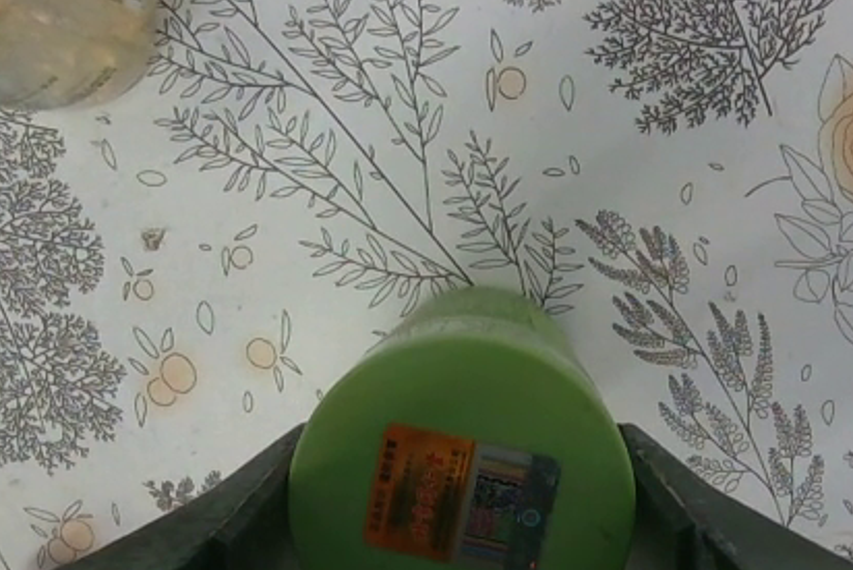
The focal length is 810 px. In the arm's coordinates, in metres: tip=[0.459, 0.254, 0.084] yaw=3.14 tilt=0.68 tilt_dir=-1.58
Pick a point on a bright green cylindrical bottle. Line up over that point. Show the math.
Bright green cylindrical bottle: pixel (464, 498)
Going straight down, the gripper lands at: (460, 446)
Error right in the picture ≈ 0.002 m
Error up in the picture ≈ 0.004 m
Picture right, in the arm's axes = (cos(yaw), sin(yaw)) = (cos(3.14), sin(3.14)) = (-1.000, 0.002)
Picture up, in the arm's axes = (-sin(yaw), cos(yaw)) = (-0.002, -1.000)
Move = error right × picture right + error up × picture up = 0.002 × (-1.000, 0.002) + 0.004 × (-0.002, -1.000) = (-0.002, -0.004) m
Goal = tip + move = (0.459, 0.254) + (-0.002, -0.004) = (0.457, 0.250) m
Length of the move = √((-0.002)² + (-0.004)²) = 0.004 m
Lined up already (within 0.02 m)? 0.004 < 0.02, so yes
